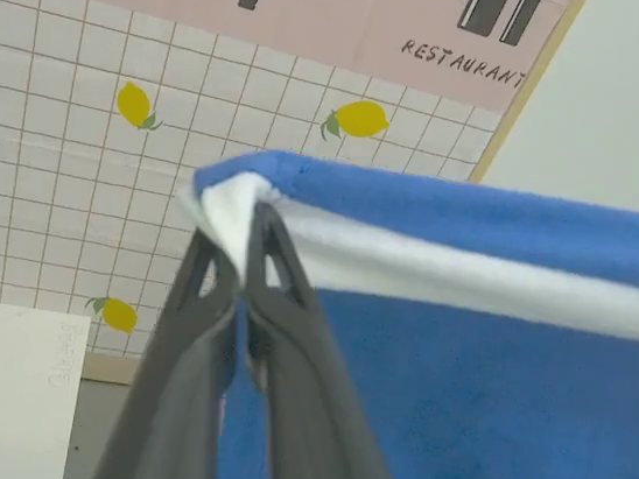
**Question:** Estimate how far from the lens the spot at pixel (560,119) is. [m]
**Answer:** That's 1.003 m.

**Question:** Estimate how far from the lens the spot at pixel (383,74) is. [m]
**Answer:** That's 0.695 m.

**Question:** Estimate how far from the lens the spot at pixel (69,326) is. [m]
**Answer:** That's 0.794 m.

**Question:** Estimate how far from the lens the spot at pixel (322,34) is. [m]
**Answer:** That's 0.646 m.

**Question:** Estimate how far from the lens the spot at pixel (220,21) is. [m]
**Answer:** That's 0.606 m.

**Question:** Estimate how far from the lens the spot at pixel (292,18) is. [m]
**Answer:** That's 0.625 m.

